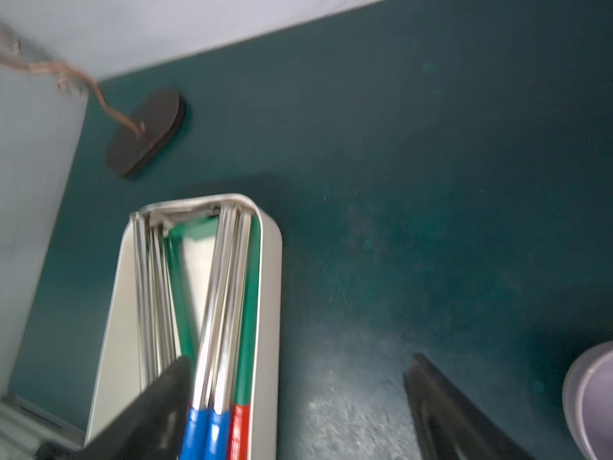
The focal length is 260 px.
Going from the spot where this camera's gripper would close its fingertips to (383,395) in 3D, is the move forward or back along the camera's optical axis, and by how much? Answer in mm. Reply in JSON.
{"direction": "forward", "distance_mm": 211}

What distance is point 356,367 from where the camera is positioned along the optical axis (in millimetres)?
321

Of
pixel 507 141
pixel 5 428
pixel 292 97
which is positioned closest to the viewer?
pixel 507 141

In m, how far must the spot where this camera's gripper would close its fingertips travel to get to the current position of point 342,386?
0.27

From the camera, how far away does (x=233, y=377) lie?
33.1 cm

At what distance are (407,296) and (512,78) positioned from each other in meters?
0.29

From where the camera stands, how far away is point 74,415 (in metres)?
0.45

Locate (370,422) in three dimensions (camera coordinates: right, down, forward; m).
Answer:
(0.073, 0.206, 0.305)

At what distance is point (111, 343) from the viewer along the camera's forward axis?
0.36 metres

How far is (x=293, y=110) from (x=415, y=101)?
0.19 meters

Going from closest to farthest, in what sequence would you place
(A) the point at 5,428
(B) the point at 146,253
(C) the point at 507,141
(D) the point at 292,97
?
1. (C) the point at 507,141
2. (B) the point at 146,253
3. (D) the point at 292,97
4. (A) the point at 5,428

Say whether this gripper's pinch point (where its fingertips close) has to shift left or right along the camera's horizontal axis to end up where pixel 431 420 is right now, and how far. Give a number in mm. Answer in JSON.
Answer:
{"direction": "right", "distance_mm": 41}

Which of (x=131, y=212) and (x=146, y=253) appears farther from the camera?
(x=131, y=212)

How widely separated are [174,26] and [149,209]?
401 mm

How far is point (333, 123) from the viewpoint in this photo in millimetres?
404

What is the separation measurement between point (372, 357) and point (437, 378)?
261 millimetres

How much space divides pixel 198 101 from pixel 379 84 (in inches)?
14.19

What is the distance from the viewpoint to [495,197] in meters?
0.31

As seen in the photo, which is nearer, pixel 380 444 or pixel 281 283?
pixel 380 444

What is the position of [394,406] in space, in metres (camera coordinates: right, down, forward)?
(0.099, 0.186, 0.301)

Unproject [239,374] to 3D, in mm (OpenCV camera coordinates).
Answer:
(-89, 177, 336)

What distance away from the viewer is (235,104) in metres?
0.48

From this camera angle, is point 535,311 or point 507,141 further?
point 507,141

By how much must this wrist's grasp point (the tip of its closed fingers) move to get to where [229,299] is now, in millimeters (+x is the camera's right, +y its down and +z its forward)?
(-98, 36, 244)

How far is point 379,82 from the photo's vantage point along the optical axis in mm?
394

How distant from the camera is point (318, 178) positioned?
39.2cm

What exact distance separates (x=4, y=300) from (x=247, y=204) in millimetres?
619
